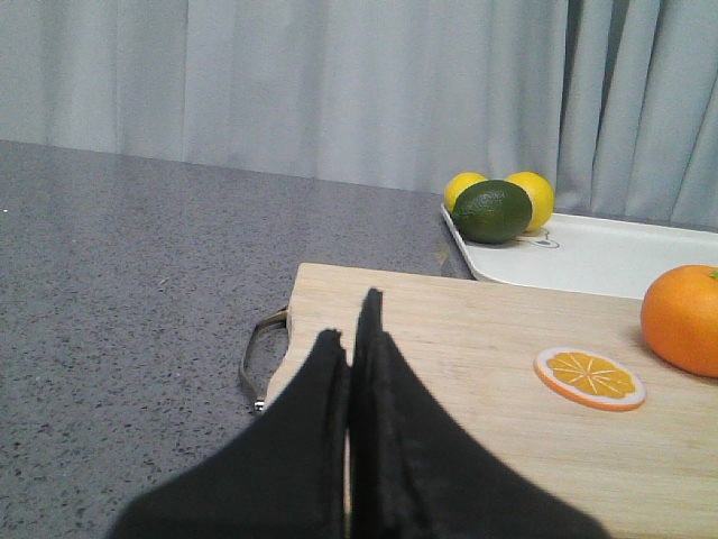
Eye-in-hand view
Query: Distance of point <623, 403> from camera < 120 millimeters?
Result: no
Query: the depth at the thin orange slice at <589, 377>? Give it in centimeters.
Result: The thin orange slice at <589, 377> sits about 30.4 centimeters away.
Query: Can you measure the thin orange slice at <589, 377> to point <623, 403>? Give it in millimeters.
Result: About 24 millimeters apart.
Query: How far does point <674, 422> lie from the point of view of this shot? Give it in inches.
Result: Looks like 11.0 inches.
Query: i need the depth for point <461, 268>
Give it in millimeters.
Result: Point <461, 268> sits about 496 millimeters away.
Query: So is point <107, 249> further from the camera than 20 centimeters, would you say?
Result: yes
